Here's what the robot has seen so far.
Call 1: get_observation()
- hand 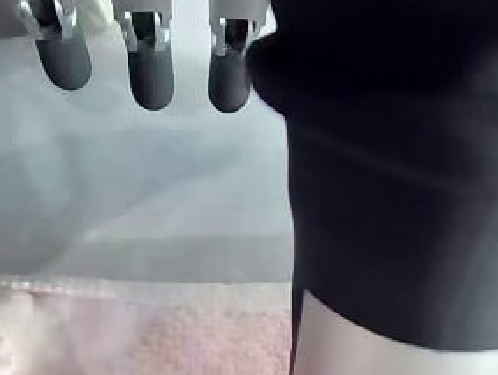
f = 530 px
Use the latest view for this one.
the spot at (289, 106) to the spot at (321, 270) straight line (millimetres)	21
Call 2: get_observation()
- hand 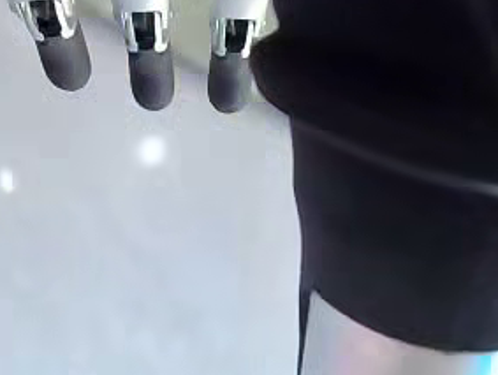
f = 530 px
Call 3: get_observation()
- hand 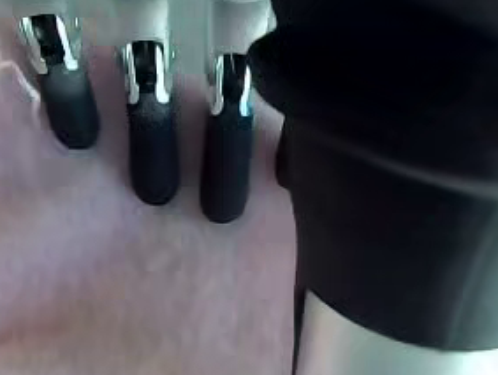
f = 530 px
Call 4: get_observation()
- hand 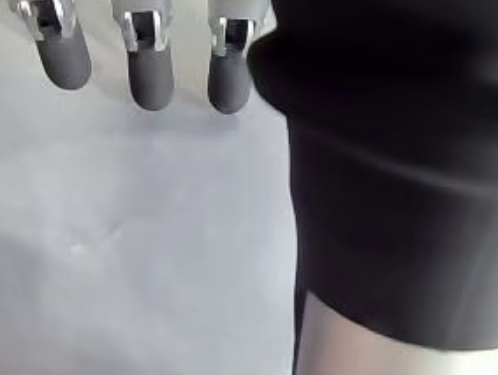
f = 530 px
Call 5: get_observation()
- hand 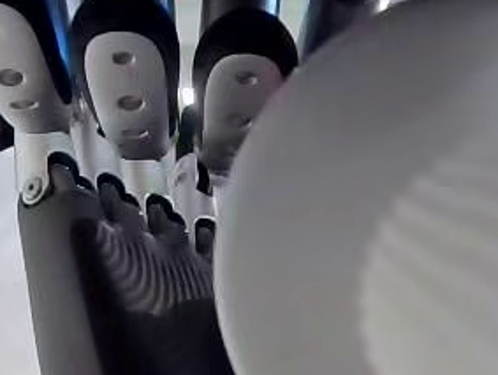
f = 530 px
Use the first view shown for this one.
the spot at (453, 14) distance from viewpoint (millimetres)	48
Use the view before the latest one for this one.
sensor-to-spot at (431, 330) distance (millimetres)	61
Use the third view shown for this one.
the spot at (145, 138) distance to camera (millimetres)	139
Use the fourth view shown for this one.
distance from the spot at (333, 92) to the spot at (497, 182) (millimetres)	18
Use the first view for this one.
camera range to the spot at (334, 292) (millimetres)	67
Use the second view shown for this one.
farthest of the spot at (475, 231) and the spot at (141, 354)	spot at (141, 354)
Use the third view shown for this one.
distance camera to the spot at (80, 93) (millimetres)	137
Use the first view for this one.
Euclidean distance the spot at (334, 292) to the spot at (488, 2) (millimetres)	37
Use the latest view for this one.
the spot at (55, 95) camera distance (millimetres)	109
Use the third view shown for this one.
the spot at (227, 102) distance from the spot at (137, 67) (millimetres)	24
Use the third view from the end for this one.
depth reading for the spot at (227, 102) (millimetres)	139
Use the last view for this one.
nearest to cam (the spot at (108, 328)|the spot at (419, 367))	spot at (419, 367)
